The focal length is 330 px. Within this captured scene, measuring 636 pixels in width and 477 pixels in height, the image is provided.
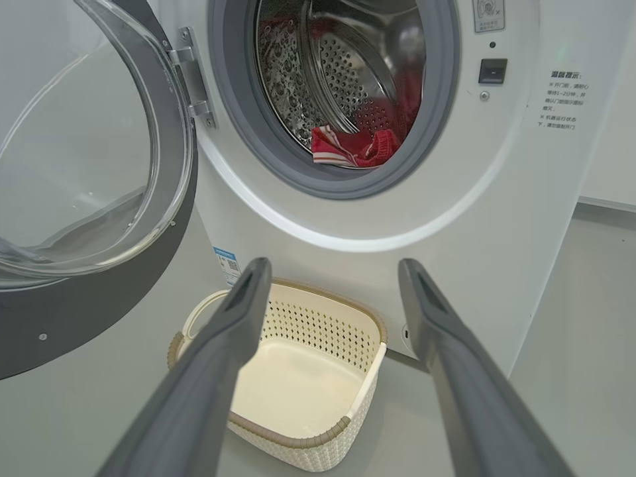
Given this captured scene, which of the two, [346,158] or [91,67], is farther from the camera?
[346,158]

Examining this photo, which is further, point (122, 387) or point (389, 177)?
point (122, 387)

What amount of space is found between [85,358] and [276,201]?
0.515m

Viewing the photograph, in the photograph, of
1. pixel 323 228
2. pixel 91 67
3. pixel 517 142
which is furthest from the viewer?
pixel 323 228

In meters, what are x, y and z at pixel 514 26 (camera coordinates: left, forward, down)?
(-0.160, 0.269, -0.173)

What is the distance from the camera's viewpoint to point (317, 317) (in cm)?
54.3

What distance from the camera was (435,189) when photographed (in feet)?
1.229

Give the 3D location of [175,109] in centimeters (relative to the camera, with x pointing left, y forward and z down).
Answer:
(19.0, 44.5, -17.1)

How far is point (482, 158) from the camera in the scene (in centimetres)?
33.2

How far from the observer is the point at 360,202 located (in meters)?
0.437

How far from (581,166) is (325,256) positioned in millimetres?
321

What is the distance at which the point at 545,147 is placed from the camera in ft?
0.939

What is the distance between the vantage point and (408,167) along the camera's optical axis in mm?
374

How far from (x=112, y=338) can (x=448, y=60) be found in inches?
29.98

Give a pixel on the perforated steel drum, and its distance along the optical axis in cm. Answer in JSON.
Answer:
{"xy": [354, 60], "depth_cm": 70.5}

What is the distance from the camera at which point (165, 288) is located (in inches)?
31.14

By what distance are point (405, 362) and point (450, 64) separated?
0.450 meters

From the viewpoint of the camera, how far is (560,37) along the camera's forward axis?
0.246 metres
